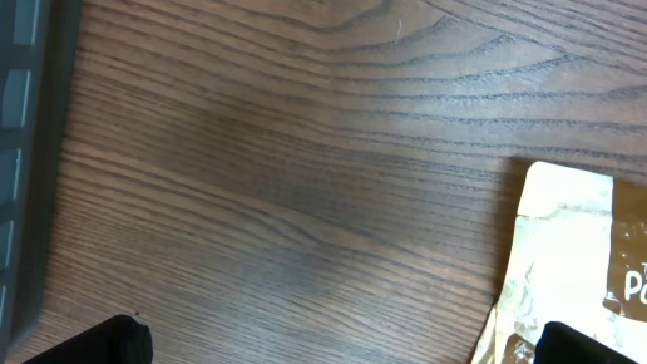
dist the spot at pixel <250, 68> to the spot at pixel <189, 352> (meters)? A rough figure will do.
0.18 m
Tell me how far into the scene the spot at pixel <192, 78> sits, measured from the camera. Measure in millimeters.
226 mm
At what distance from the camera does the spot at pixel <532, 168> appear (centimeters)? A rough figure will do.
19 cm
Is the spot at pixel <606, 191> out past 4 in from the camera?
Yes
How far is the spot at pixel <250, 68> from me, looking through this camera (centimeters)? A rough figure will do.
22 cm
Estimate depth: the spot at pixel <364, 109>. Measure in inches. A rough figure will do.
9 in
